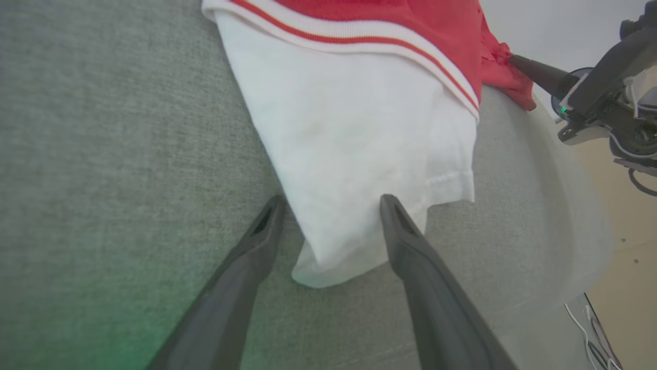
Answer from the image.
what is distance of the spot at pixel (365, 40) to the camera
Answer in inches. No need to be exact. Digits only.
5

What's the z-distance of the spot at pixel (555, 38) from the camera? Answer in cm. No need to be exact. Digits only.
66

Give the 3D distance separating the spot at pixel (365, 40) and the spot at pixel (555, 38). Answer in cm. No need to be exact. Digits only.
91

